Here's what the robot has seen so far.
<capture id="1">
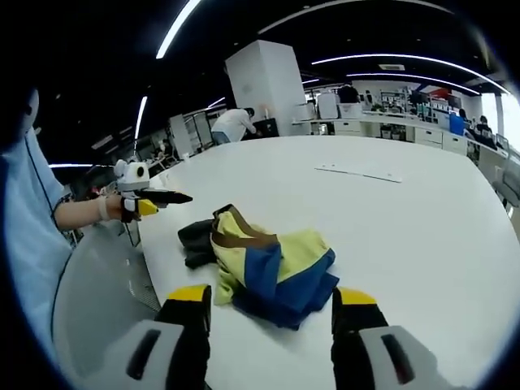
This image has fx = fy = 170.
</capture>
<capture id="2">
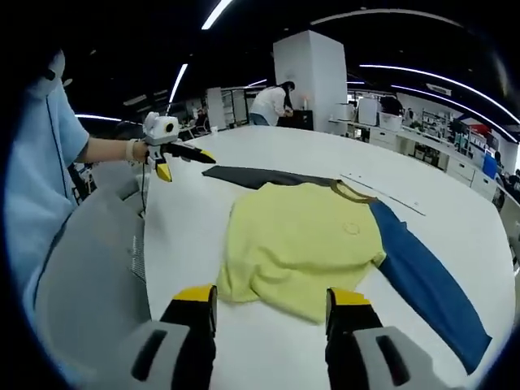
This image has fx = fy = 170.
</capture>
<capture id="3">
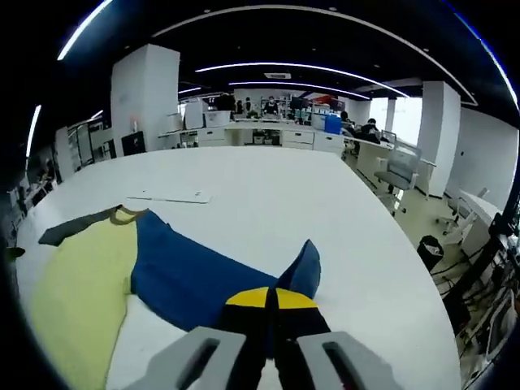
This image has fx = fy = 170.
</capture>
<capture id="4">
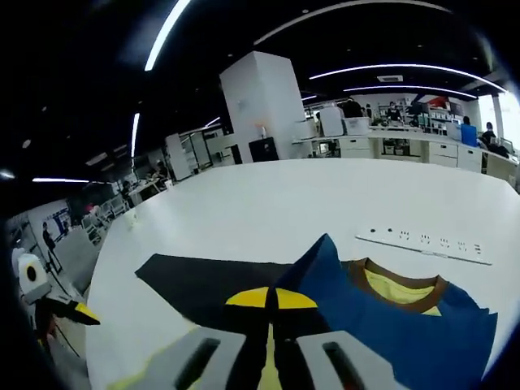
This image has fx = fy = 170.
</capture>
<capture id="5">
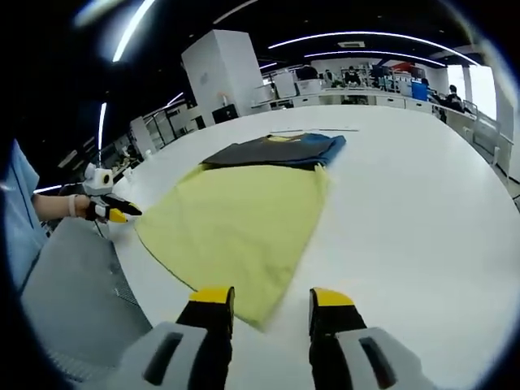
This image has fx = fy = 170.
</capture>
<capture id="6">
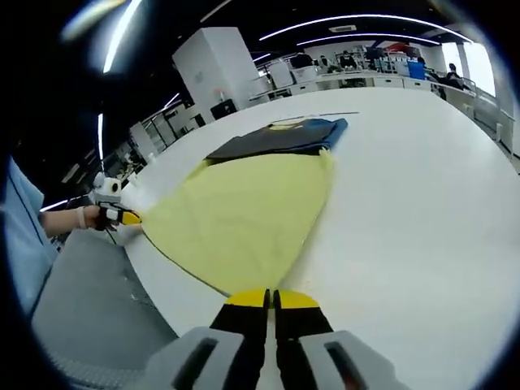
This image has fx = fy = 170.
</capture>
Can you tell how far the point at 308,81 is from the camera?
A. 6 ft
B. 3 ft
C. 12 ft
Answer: A
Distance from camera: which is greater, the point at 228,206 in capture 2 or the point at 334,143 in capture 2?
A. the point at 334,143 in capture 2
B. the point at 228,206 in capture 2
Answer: A
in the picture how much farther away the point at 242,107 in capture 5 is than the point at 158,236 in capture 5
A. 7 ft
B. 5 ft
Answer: A
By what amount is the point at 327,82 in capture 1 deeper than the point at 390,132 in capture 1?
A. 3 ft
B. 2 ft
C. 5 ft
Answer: C
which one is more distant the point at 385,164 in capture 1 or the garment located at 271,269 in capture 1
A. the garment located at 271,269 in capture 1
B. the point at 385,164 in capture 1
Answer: B
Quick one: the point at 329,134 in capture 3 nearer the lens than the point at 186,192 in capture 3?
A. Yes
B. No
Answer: B
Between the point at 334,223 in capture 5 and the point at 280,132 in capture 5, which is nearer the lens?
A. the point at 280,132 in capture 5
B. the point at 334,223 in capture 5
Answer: B
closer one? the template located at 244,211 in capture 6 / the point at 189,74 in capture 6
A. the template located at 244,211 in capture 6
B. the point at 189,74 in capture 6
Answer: A
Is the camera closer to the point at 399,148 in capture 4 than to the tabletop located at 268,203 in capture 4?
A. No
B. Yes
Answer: A
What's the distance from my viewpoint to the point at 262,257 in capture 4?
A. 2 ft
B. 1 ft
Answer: B
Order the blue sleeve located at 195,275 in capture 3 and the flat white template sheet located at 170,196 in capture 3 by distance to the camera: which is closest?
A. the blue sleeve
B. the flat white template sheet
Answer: A
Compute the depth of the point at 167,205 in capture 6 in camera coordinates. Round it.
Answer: 1 ft
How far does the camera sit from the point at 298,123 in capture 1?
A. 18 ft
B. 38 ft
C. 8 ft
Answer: C
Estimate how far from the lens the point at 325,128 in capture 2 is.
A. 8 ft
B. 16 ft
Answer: A
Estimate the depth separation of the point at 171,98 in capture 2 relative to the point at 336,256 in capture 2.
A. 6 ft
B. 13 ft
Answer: B
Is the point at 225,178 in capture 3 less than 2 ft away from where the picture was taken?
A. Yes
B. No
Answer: A
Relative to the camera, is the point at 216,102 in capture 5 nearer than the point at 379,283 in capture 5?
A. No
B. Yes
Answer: A
